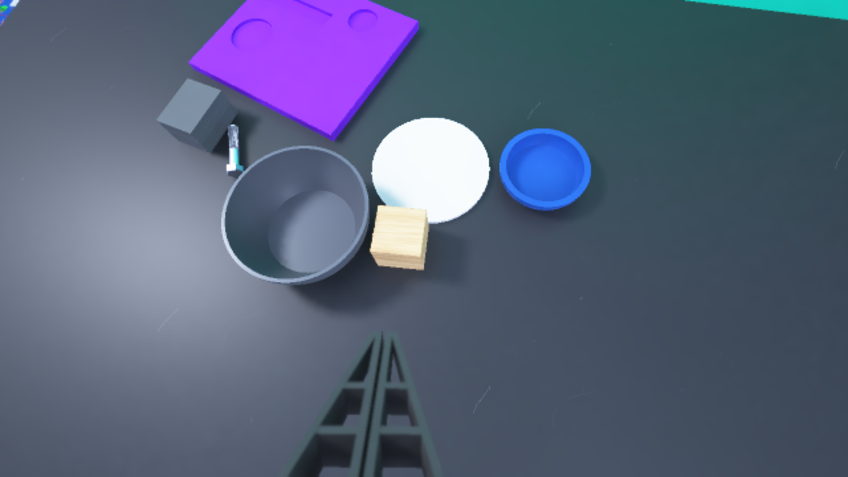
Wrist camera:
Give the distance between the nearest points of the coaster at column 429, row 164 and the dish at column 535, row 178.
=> 1 centimeter.
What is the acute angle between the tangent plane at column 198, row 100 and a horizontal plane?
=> 0 degrees.
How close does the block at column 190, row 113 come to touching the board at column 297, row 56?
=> 2 centimeters.
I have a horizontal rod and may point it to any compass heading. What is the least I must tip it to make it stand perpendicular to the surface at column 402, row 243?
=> 90 degrees.
